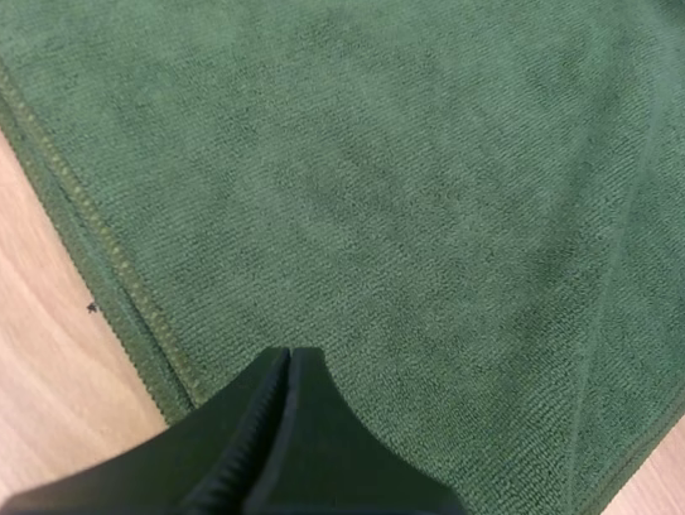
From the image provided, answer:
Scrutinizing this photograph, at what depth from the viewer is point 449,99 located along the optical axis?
0.763ft

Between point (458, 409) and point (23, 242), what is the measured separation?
0.550ft

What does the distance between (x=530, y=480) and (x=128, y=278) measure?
16.7 centimetres

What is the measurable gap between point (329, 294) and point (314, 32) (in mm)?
119

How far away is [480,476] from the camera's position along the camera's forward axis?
0.608 ft

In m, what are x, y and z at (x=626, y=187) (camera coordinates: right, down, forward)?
(0.147, -0.036, 0.250)

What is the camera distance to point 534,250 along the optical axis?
0.226 m

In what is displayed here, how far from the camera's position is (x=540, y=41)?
0.863 ft

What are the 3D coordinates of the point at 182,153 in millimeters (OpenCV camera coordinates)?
(-60, -39, 184)

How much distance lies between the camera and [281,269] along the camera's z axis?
7.27 inches

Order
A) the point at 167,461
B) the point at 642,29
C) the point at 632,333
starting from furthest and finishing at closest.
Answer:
the point at 642,29
the point at 632,333
the point at 167,461

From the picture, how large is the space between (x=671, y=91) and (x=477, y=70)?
0.135 m

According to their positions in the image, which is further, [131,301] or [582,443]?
[582,443]

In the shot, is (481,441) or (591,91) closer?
(481,441)

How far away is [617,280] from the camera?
0.234 metres

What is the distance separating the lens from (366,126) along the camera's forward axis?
0.213m

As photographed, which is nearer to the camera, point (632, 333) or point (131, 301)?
point (131, 301)

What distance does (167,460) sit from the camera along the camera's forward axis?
0.216ft

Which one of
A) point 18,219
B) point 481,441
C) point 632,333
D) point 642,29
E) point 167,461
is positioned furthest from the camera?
point 642,29

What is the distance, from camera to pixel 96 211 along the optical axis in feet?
0.553

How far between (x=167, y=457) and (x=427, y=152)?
7.16 inches

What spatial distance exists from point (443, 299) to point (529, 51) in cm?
15.1

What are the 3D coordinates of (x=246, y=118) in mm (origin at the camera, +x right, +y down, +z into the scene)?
(-39, -56, 196)
